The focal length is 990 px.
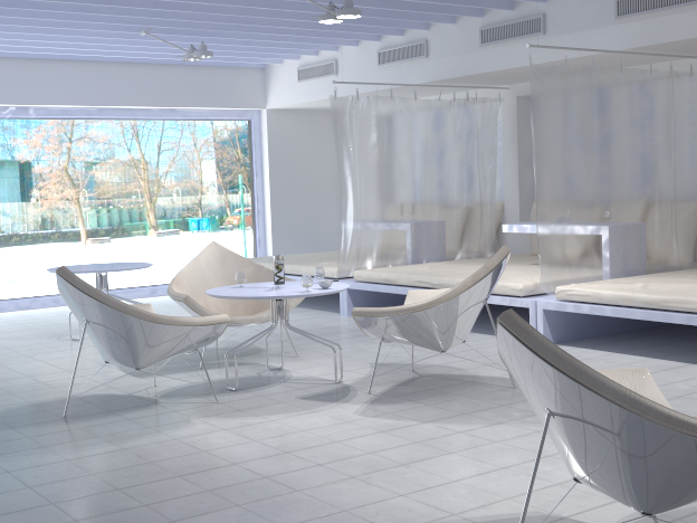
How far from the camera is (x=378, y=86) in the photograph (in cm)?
944

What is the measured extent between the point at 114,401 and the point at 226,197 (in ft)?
25.4

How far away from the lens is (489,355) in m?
6.26

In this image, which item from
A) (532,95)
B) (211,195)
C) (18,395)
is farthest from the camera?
(211,195)

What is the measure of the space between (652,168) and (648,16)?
3.59 ft

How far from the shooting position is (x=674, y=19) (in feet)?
22.1

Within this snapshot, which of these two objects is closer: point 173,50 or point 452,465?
point 452,465

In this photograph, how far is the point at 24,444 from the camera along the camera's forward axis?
4.45 m

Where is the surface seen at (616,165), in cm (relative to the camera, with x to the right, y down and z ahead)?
(188, -67, 698)

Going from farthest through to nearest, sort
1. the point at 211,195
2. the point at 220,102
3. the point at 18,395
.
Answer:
the point at 211,195 > the point at 220,102 > the point at 18,395

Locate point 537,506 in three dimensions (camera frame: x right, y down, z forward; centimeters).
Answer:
(64, 83, 336)

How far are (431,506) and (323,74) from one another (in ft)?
23.9

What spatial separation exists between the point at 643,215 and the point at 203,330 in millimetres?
3713

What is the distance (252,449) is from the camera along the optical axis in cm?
421

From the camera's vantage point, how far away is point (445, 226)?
9.01 metres

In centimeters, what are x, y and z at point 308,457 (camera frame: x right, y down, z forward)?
(-16, 80, 406)

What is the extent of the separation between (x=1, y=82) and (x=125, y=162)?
2758mm

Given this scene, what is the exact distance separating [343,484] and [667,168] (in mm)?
4634

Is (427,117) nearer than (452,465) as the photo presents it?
No

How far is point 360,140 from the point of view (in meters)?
8.44

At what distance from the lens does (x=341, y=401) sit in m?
5.09

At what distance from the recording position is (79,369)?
20.7ft

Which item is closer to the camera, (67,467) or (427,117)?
(67,467)
